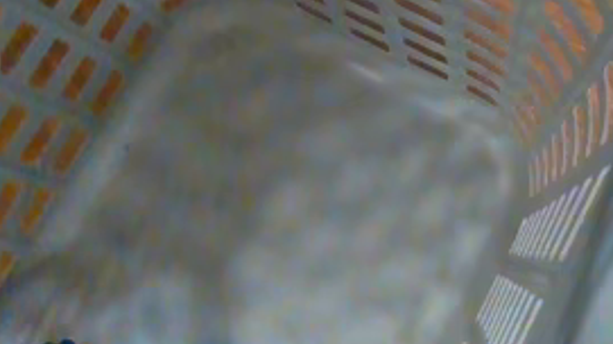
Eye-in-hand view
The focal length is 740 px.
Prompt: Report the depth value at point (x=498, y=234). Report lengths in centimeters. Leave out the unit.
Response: 37.6

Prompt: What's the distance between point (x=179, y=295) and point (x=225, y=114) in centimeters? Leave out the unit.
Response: 10.1

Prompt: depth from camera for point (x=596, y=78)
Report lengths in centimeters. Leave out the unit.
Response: 20.9

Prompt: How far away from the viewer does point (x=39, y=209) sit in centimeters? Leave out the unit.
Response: 42.9

